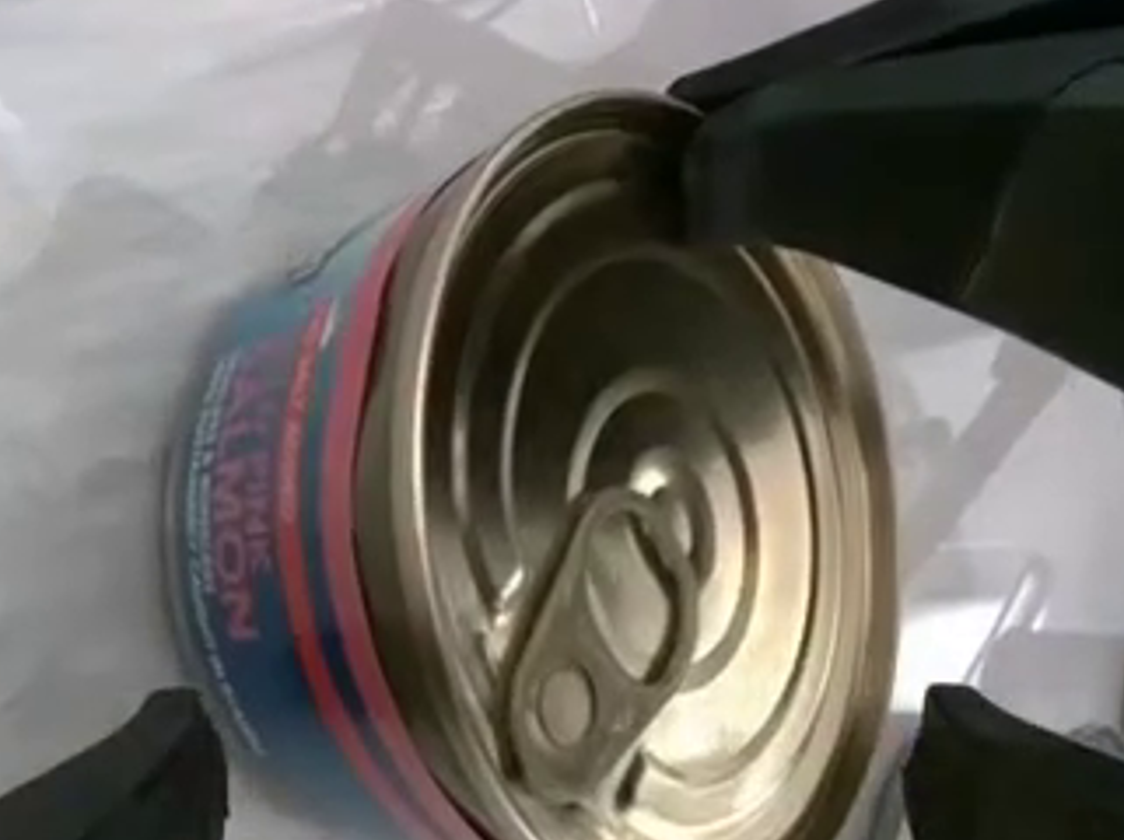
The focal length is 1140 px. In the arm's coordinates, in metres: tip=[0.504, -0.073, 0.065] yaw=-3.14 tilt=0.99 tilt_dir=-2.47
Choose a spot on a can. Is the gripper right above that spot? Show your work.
Can: at (537, 610)
Spot straight below the gripper: (563, 750)
Offset right in the picture ≈ -0.005 m
Offset up in the picture ≈ 0.013 m
Picture right, in the arm's axes = (cos(yaw), sin(yaw)) = (cos(-3.14), sin(-3.14)) = (-1.000, -0.002)
Picture up, in the arm's axes = (-sin(yaw), cos(yaw)) = (0.002, -1.000)
Move = offset right × picture right + offset up × picture up = -0.005 × (-1.000, -0.002) + 0.013 × (0.002, -1.000) = (0.005, -0.013) m
Goal = tip + move = (0.504, -0.073) + (0.005, -0.013) = (0.509, -0.086) m
Distance to move = √(0.005² + (-0.013)²) = 0.014 m
Lined up (within 0.02 m)? 0.014 < 0.02, so yes
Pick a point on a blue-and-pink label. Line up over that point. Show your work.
Blue-and-pink label: at (274, 628)
Spot straight below the gripper: (563, 750)
Offset right in the picture ≈ -0.019 m
Offset up in the picture ≈ 0.012 m
Picture right, in the arm's axes = (cos(yaw), sin(yaw)) = (cos(-3.14), sin(-3.14)) = (-1.000, -0.002)
Picture up, in the arm's axes = (-sin(yaw), cos(yaw)) = (0.002, -1.000)
Move = offset right × picture right + offset up × picture up = -0.019 × (-1.000, -0.002) + 0.012 × (0.002, -1.000) = (0.019, -0.012) m
Goal = tip + move = (0.504, -0.073) + (0.019, -0.012) = (0.523, -0.085) m
Distance to move = √(0.019² + (-0.012)²) = 0.022 m
Lined up before the move (within 0.02 m)? 0.022 ≥ 0.02, so no
